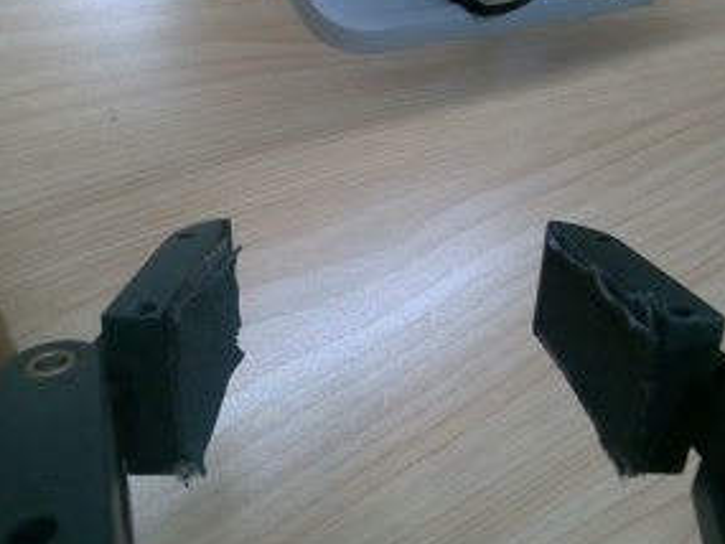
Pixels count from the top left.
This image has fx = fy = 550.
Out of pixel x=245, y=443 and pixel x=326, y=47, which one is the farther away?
pixel x=326, y=47

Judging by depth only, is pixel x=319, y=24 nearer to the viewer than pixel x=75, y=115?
No

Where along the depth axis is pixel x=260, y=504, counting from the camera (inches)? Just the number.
5.9

